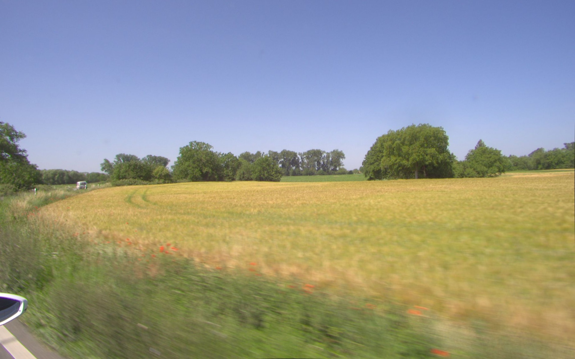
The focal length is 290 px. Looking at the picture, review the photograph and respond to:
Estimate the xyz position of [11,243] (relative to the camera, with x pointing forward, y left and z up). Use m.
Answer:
(4.53, 4.26, -0.87)

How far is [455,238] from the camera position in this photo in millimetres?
8169

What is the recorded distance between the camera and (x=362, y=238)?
8.42m

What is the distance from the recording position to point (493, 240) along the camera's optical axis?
7.68 metres

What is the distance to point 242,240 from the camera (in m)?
9.21

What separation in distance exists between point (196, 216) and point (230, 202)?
27.7 ft

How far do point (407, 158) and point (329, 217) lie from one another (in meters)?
70.9

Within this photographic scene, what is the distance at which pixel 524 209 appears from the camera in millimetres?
12775

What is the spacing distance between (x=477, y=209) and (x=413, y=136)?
68441mm

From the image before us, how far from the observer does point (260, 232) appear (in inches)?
410

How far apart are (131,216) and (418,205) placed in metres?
16.3

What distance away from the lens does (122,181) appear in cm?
6866

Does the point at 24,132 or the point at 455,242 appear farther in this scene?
the point at 24,132

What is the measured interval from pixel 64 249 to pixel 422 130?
83331 millimetres

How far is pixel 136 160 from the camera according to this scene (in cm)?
7875

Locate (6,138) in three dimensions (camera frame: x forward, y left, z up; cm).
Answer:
(3785, 3619, 573)

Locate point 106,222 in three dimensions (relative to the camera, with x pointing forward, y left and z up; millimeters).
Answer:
(13698, 8445, -1687)

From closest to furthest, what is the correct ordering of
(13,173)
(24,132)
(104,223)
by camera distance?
(104,223)
(24,132)
(13,173)

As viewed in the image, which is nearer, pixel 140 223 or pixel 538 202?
pixel 140 223

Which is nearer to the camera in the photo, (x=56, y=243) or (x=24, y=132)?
(x=56, y=243)

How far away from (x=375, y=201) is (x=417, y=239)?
39.4ft

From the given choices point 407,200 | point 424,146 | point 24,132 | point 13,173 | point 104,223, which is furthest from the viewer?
point 424,146

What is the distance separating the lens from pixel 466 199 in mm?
19725
